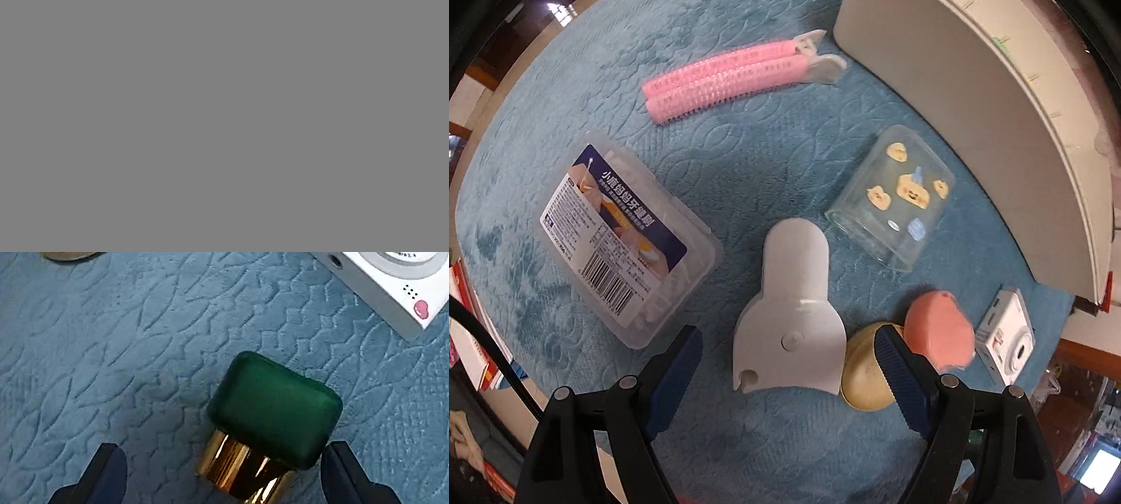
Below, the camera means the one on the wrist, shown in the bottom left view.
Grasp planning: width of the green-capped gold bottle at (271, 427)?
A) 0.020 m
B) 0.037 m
B
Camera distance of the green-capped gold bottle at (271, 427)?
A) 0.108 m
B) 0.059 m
A
